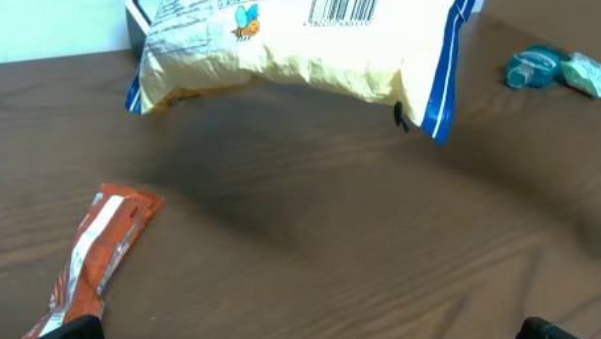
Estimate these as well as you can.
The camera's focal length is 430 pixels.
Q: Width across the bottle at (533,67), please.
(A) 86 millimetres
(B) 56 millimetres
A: (A)
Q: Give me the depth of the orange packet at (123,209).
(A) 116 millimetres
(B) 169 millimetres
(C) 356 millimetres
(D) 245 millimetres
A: (C)
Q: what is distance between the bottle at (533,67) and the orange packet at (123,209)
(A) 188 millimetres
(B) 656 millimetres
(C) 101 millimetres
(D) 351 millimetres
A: (B)
